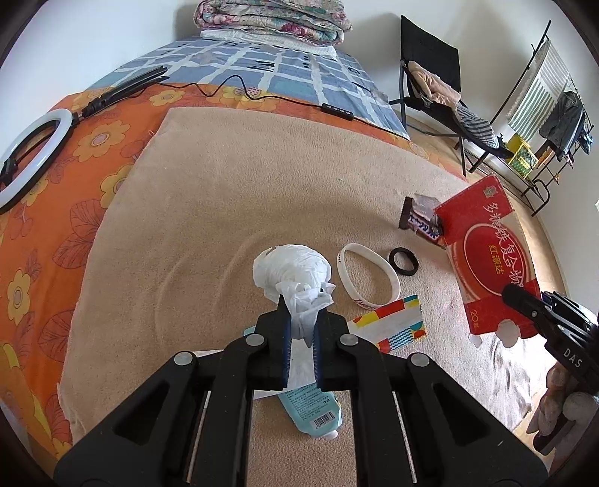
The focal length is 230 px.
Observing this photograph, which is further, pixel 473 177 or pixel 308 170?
pixel 473 177

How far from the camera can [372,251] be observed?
0.238 meters

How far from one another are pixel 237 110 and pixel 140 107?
193 mm

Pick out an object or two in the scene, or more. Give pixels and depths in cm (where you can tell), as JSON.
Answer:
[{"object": "tan blanket", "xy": [225, 210], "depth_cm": 21.3}, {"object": "black hair tie", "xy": [403, 260]}, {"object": "crumpled white wad", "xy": [292, 268], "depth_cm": 11.1}, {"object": "carton", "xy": [487, 255]}, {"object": "light-blue tube", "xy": [315, 408], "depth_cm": 13.2}, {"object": "ring light", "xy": [34, 157]}]

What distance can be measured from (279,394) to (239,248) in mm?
125

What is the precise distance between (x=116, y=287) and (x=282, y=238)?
15.9cm

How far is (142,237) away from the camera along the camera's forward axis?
17.4 cm

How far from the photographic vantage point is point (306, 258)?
0.388 feet

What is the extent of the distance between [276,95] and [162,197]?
0.326 m

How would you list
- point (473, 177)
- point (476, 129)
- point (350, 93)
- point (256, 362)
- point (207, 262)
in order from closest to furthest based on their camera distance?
point (256, 362)
point (207, 262)
point (350, 93)
point (476, 129)
point (473, 177)

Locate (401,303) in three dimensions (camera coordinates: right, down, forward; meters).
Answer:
(0.089, 0.059, 0.183)

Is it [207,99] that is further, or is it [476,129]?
[476,129]

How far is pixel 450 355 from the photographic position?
19.1 centimetres

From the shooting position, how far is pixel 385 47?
43.35 inches

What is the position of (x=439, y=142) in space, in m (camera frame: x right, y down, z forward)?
(1.057, -0.712, 1.419)

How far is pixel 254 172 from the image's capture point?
0.249 meters

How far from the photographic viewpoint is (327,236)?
23.0 centimetres

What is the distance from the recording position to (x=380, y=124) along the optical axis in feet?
1.645
